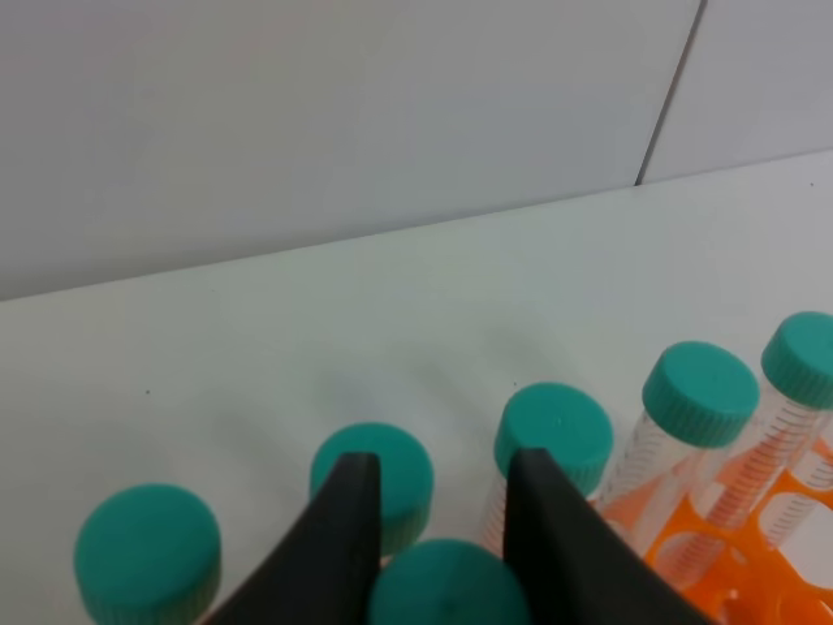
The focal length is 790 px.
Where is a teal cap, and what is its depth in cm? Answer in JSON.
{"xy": [149, 543], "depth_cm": 12.2}
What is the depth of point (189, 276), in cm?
37.9
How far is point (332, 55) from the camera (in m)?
0.342
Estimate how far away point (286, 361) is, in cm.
34.5
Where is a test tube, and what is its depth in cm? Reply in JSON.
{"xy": [698, 391], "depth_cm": 17.1}
